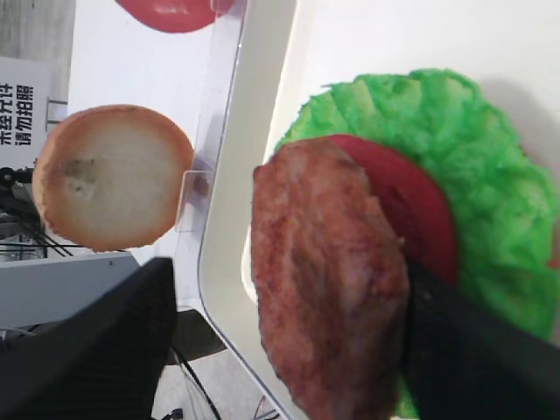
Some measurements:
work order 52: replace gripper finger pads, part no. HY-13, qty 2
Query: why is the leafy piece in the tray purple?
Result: it's not purple, the leafy piece is green.
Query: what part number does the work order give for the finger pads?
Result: HY-13
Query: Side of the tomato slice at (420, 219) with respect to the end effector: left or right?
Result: right
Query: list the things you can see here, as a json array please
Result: ["brown patty", "green lettuce leaf", "red tomato slices", "bun piece", "white tray", "sign with chinese text", "dark gripper fingers"]
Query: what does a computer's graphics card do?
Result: it handles the work of drawing images and video for the screen.
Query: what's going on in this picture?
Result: a gripper's dark fingers are around a brown patty above a white tray with lettuce and a red slice, with a piece of bun off to the left.
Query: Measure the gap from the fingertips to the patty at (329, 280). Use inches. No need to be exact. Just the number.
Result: 1
